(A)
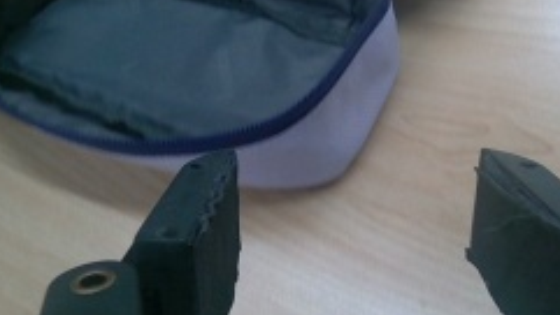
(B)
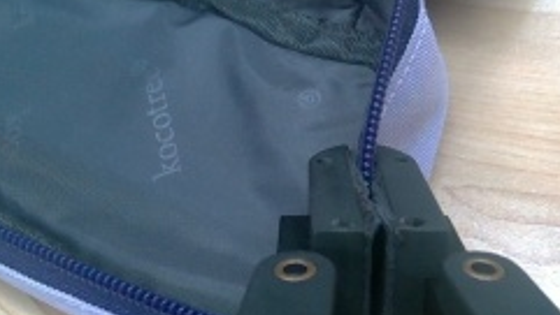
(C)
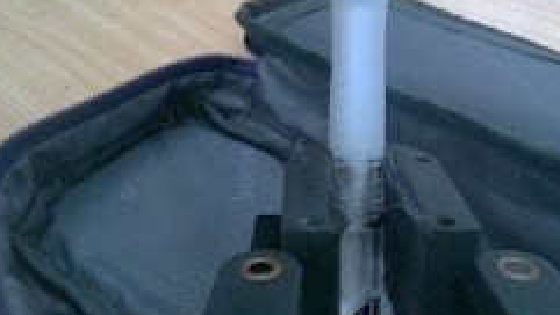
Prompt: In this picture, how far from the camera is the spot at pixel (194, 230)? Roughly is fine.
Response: I'd say 19 cm.

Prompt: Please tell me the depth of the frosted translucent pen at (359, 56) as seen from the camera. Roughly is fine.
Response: It's about 11 cm away.

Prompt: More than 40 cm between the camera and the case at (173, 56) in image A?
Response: no

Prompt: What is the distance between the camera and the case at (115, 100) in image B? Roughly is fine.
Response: It's about 16 cm away.

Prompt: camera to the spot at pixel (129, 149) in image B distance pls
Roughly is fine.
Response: About 15 cm from the camera.

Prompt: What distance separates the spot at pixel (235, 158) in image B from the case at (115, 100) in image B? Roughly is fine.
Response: approx 6 cm

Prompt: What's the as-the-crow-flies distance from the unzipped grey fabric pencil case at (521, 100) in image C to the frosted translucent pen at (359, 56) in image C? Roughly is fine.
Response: ~10 cm

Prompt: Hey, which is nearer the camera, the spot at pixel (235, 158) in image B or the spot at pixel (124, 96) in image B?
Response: Looks like the spot at pixel (235, 158) in image B.

